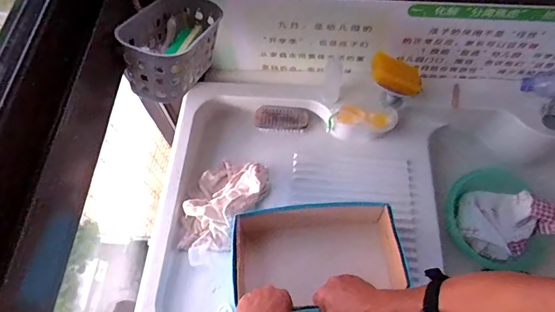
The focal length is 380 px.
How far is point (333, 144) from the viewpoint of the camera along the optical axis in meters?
0.87

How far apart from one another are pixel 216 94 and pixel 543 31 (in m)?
0.69

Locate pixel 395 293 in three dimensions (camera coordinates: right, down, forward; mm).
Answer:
(164, 191, 530)

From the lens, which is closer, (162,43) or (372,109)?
(162,43)

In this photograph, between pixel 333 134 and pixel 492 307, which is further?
pixel 333 134

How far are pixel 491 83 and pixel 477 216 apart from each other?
31.0 centimetres

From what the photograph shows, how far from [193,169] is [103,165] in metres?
0.60

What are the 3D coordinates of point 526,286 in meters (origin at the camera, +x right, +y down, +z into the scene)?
(0.262, 0.137, 0.400)

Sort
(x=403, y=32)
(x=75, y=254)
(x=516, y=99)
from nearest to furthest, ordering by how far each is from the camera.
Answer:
1. (x=403, y=32)
2. (x=516, y=99)
3. (x=75, y=254)

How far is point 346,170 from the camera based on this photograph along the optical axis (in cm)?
84.8

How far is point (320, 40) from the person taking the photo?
32.02 inches

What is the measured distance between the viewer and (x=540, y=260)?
82.4cm

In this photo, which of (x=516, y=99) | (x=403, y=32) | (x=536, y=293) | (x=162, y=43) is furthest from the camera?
(x=516, y=99)

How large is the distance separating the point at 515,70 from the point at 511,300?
620 mm

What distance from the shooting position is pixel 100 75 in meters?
0.58

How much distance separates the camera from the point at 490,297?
42.4 centimetres

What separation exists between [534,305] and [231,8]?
0.70 m

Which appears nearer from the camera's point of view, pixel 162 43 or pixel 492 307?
pixel 492 307

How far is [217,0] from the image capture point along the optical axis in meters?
0.76

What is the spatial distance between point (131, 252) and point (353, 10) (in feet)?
3.06

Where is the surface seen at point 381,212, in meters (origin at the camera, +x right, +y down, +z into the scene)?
(0.188, 0.103, 0.692)

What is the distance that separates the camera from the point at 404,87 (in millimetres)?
785

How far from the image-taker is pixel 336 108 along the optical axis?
2.768 ft
